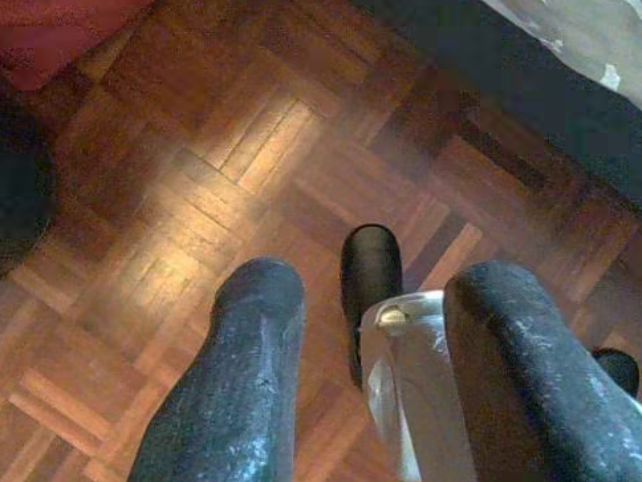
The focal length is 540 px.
| estimated depth of the spot at pixel (27, 100) | 0.645 metres |
| range to the spot at pixel (520, 45) | 0.403 metres |
| d(the parquet floor at (171, 234), the spot at pixel (27, 100)) | 0.235 metres |
| camera proximity the spot at pixel (234, 404) vs the spot at pixel (578, 306) | the spot at pixel (234, 404) |
